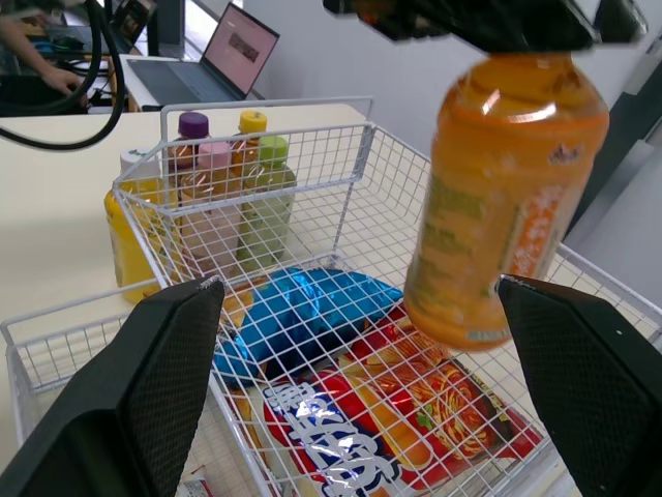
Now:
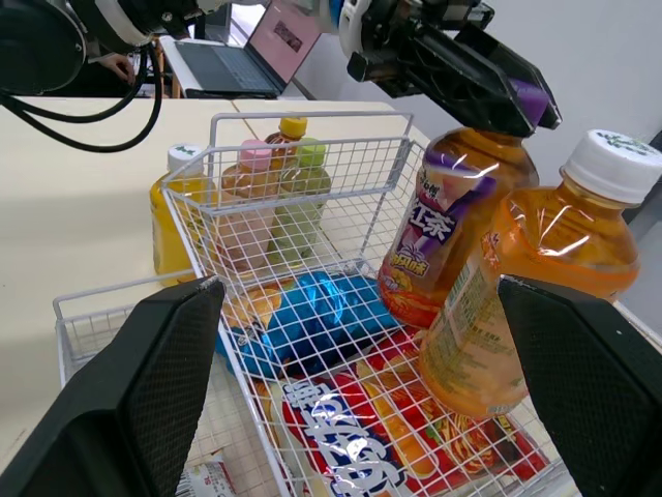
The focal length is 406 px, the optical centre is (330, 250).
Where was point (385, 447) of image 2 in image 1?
[374, 439]
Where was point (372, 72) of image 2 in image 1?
moved
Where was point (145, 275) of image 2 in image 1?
[106, 289]
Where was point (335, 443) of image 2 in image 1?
[323, 444]
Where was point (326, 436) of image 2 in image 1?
[312, 437]
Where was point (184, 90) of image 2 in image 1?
[141, 107]
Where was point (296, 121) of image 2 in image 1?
[255, 120]
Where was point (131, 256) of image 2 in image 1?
[90, 272]
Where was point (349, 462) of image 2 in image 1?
[339, 461]
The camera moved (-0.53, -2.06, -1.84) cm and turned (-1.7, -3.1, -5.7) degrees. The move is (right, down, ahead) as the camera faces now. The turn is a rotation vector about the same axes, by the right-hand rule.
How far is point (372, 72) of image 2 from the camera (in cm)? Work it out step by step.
Match in image 1: it moved, so can't triangulate
Depth by eye ≈ 21.4 cm
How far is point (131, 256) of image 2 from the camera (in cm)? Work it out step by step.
Match in image 1: (90, 272)
Lens distortion: small
Corrected for the turn = (90, 272) rotated by (1.7, 3.1, 5.7) degrees = (118, 237)
Shift in y = 237 - 256 = -19 px
Pixels from centre = 237 - 250 = -13 px
Depth = (focal length * move down - pixels from centre * move ahead) / shift = (406 * (-2.06) - (-13) * (-1.84)) / (-19) = (-836.36 - 23.92) / (-19) = -860.28 / (-19) = 45.3 cm
